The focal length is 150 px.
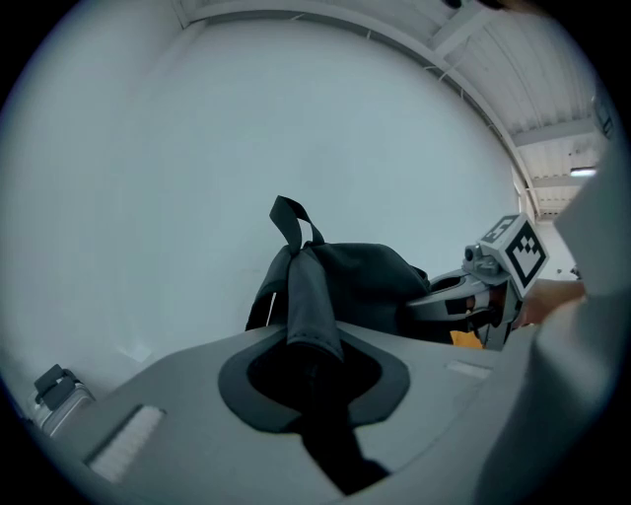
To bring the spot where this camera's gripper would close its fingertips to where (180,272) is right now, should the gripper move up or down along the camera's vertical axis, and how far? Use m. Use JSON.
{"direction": "down", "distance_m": 0.041}

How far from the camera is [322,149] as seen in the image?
0.567m

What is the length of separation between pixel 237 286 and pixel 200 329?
30.8cm

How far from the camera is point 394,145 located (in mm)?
629

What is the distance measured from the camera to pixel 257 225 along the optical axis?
556 millimetres

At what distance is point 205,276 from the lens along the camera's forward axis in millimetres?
531

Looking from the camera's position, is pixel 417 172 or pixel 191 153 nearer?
pixel 191 153

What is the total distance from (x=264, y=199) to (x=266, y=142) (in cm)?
25.0

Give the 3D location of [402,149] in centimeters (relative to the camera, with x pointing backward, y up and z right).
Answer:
(-64.0, 54.5, 47.0)

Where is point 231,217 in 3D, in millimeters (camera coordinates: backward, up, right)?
(-531, 130, -329)

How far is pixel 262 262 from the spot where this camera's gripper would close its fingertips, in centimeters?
51.4

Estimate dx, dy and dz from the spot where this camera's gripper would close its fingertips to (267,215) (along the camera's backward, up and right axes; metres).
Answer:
(-0.449, 0.191, -0.194)

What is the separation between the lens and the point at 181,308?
517 mm

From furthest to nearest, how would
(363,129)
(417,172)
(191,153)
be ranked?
1. (417,172)
2. (363,129)
3. (191,153)

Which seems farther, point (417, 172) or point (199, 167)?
point (417, 172)

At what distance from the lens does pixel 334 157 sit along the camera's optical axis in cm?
58.0

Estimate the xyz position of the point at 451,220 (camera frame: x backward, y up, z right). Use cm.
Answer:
(-76.0, 19.7, 88.3)

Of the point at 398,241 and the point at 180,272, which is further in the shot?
the point at 398,241

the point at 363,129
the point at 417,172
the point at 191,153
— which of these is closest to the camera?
the point at 191,153

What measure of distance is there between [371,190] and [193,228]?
0.779 meters

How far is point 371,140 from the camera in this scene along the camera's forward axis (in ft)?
1.975

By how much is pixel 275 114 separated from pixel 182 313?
98.7 cm

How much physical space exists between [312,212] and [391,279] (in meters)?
0.479

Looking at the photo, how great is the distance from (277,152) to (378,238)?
1.895 feet

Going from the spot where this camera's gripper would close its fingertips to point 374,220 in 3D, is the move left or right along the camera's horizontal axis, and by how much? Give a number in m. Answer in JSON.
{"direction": "right", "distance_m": 0.261}

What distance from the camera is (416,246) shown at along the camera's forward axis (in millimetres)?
712

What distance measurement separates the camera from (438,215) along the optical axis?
0.729 metres
